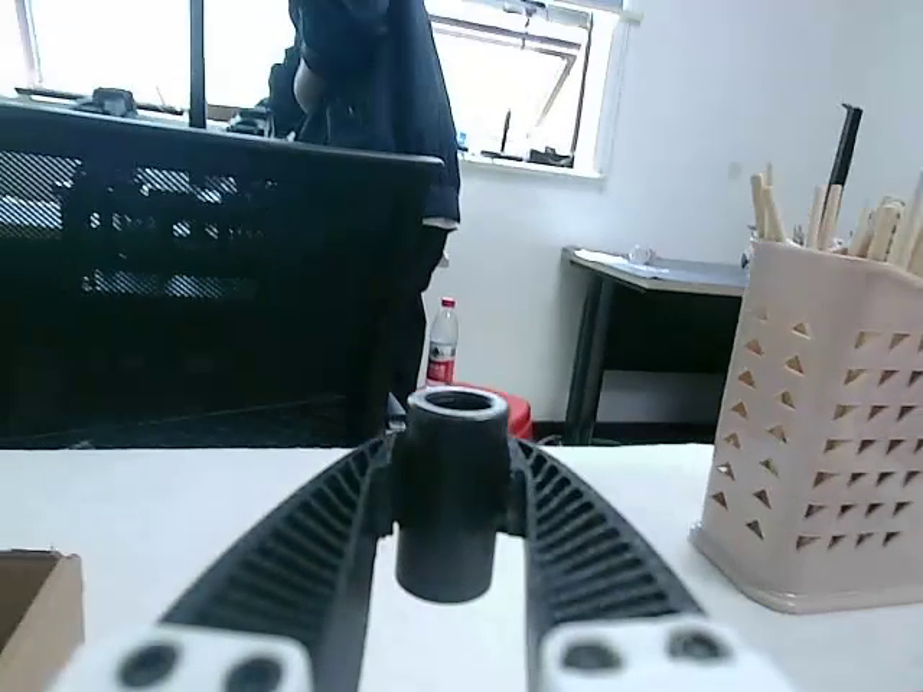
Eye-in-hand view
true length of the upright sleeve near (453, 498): 1.6in
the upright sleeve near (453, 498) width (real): 0.8in
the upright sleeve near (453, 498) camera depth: 4.6in
